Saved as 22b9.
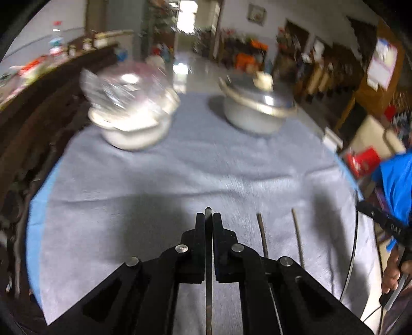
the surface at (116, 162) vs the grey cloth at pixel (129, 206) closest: grey cloth at pixel (129, 206)
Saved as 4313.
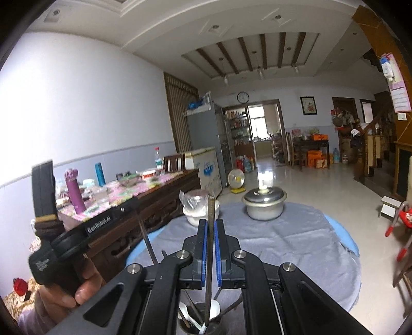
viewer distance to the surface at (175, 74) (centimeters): 287.2
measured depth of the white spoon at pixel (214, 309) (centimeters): 21.7
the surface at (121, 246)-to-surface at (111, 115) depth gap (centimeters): 93.4
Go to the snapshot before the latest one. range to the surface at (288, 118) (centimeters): 50.3
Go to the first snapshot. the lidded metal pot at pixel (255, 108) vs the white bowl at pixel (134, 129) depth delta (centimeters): 8.0
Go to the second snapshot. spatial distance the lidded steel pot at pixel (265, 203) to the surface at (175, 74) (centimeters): 347.2
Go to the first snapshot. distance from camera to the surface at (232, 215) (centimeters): 24.3
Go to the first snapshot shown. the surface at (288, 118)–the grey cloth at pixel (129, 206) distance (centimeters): 57.7
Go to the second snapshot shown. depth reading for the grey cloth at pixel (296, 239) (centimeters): 49.0
